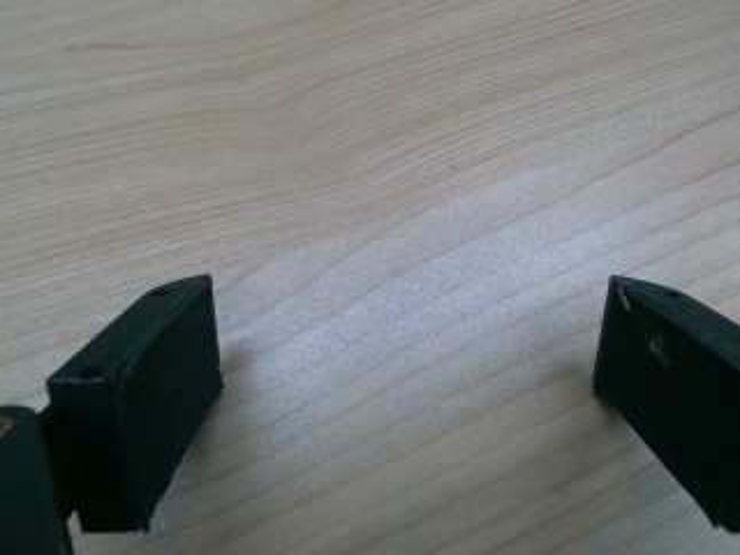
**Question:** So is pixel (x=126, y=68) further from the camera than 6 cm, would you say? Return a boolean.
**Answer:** true

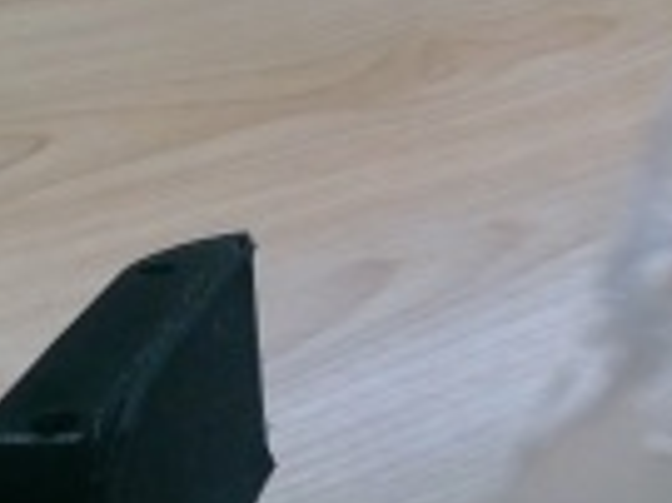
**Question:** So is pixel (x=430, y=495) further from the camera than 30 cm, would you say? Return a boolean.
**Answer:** false

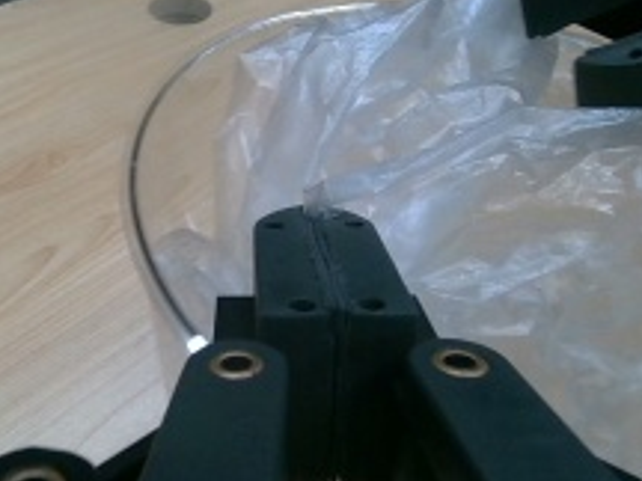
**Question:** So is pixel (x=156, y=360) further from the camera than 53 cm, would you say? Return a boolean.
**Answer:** false

